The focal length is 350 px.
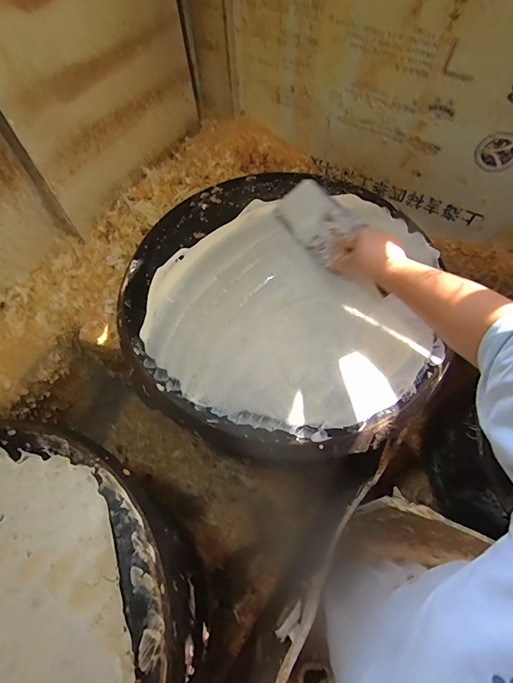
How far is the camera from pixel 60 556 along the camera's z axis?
471 millimetres

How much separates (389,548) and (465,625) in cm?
71.9

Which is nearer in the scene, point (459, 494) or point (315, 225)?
point (315, 225)

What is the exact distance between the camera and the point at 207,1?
0.805m

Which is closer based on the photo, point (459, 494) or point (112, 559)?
point (112, 559)

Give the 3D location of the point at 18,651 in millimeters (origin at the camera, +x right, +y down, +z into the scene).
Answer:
(-284, 370, 420)

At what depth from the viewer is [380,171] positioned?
937 millimetres

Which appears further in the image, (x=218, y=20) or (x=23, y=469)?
(x=218, y=20)

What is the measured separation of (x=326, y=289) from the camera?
64.8 centimetres

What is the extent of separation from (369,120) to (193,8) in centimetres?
49.1

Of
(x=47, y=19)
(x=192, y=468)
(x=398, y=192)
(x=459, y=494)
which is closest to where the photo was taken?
(x=47, y=19)

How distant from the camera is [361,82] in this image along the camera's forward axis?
0.786 meters

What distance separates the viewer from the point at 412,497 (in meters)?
0.971

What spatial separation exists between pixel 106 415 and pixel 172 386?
732 mm

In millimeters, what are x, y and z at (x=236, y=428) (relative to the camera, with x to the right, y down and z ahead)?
(-32, 137, 554)

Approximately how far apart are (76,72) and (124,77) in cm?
12.9

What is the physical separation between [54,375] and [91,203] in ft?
1.347

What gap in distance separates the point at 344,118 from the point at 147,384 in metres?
0.789

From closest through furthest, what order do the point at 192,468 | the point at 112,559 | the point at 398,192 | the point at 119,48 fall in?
1. the point at 112,559
2. the point at 119,48
3. the point at 398,192
4. the point at 192,468

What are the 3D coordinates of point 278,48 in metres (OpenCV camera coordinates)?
(0.050, -0.679, 0.816)

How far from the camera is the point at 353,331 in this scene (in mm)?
619

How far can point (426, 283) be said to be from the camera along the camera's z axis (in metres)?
0.433

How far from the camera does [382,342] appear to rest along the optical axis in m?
0.610
